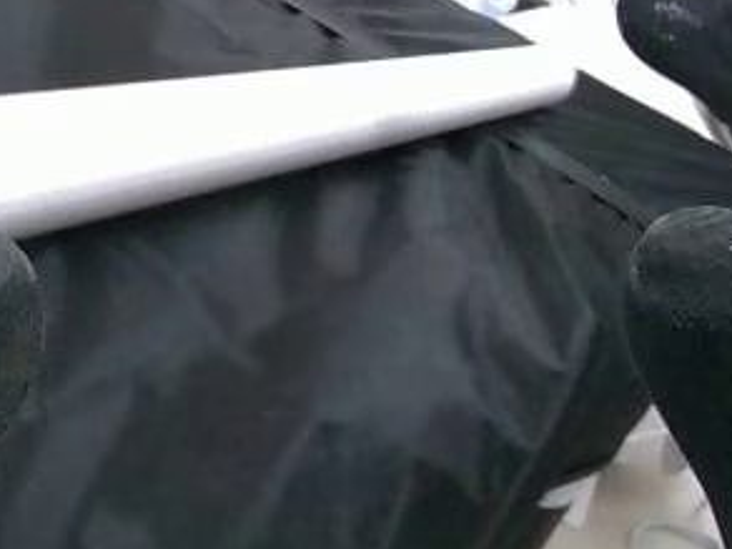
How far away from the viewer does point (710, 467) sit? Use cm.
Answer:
Estimated at 9.2 cm.
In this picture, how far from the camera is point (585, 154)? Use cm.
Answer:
Close to 43.6 cm.
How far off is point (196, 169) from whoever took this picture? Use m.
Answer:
0.298 m, roughly.
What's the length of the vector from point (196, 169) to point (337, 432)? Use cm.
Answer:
9.4 cm
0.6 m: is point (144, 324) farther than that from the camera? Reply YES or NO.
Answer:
NO
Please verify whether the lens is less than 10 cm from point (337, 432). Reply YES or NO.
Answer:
NO
